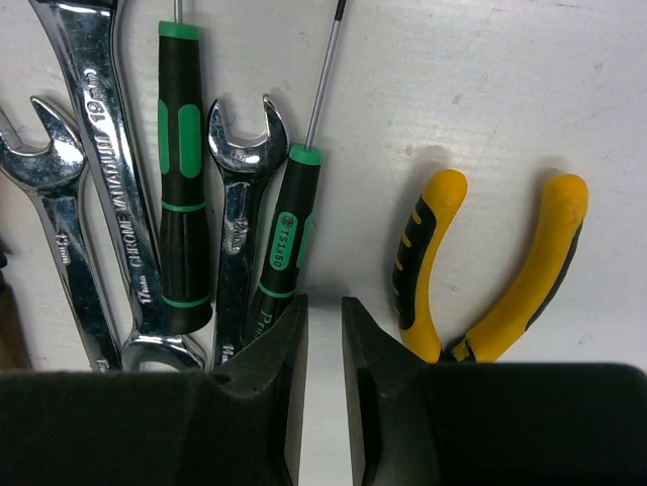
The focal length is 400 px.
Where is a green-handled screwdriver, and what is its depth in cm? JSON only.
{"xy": [185, 265], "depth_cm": 13.2}
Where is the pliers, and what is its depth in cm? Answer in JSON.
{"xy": [531, 293], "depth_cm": 13.7}
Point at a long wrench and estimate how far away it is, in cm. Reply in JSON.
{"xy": [79, 27], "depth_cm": 10.5}
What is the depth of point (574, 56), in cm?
11.0
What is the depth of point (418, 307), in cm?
13.8
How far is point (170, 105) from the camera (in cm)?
11.0
